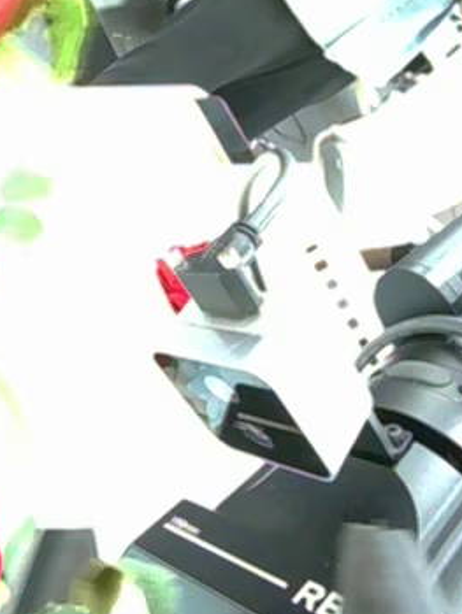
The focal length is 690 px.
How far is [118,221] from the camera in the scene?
679 millimetres

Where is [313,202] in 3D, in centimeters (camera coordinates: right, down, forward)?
(9.4, -12.0, 78.2)

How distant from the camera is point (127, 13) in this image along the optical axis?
204.1cm

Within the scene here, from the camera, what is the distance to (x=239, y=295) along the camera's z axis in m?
0.160

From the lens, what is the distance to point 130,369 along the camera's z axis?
613 millimetres

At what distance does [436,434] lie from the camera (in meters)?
0.213

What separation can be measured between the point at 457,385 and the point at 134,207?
52.5 centimetres

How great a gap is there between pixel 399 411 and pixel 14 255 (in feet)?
1.387

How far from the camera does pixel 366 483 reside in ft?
0.685

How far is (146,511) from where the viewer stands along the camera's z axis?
0.563 meters

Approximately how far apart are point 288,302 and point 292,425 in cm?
2.8

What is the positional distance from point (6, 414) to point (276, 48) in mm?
902

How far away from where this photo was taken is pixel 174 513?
0.216m

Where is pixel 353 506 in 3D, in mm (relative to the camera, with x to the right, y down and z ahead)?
(35, 55, 204)

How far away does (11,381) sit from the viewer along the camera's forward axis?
0.516 m

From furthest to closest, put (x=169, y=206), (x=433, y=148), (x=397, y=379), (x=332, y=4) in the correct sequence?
(x=433, y=148) → (x=332, y=4) → (x=169, y=206) → (x=397, y=379)

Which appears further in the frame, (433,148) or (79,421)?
(433,148)

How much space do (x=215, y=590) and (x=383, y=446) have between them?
6.0cm

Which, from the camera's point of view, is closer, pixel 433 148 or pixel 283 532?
pixel 283 532

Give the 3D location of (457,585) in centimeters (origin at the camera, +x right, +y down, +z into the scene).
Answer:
(5.8, 7.1, 18.9)

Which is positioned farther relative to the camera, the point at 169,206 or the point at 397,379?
the point at 169,206

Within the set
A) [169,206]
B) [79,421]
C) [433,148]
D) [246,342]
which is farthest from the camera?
[433,148]

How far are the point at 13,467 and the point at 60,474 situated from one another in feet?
0.127
